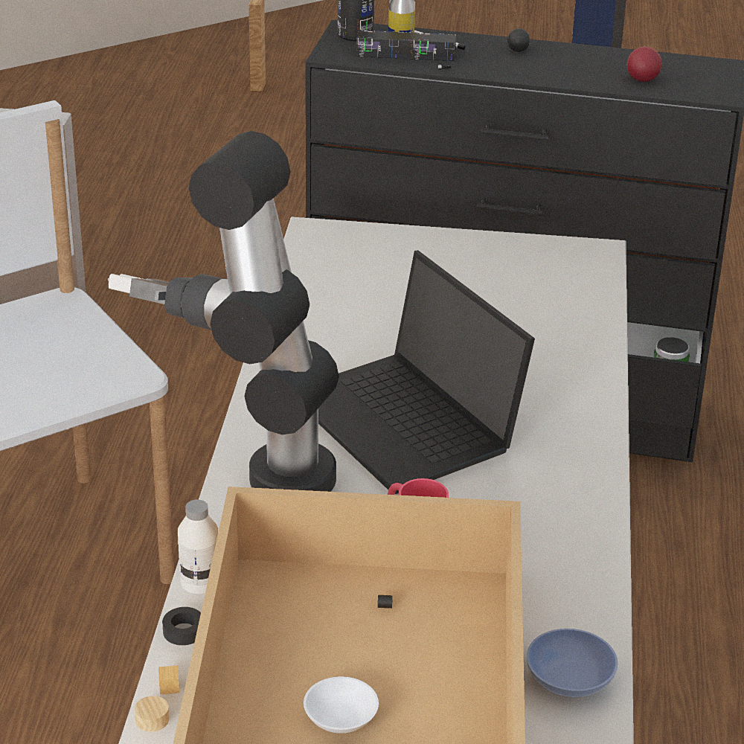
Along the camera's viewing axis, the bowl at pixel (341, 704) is 2.19 m out.
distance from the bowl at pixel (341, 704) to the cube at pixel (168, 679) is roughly 0.22 m
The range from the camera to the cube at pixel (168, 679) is 2.20 m.
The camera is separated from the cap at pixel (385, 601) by 2.34 m.
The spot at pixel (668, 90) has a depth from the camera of 3.33 m.
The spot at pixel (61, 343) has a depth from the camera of 3.22 m.
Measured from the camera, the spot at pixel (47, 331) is 3.26 m away.
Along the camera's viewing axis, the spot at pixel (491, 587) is 2.39 m out.
